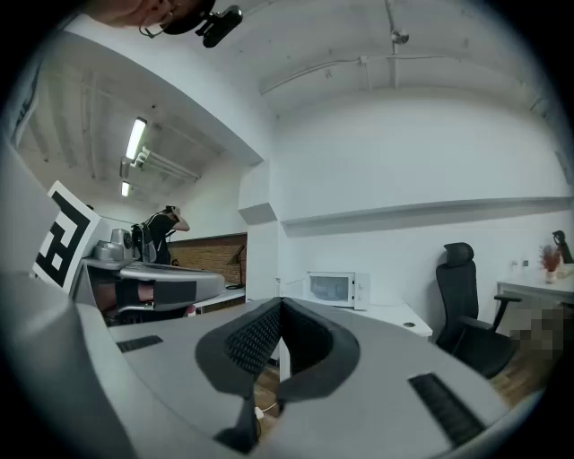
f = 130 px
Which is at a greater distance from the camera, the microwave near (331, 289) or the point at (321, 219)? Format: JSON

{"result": "point at (321, 219)"}

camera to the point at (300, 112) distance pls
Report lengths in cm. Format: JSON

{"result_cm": 149.3}

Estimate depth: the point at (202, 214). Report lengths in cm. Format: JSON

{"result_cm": 215.5}

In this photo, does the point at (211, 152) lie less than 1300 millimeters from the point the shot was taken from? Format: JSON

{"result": false}

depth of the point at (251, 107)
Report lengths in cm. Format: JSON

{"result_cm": 120.0}

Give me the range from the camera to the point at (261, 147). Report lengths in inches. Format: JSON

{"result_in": 51.9}

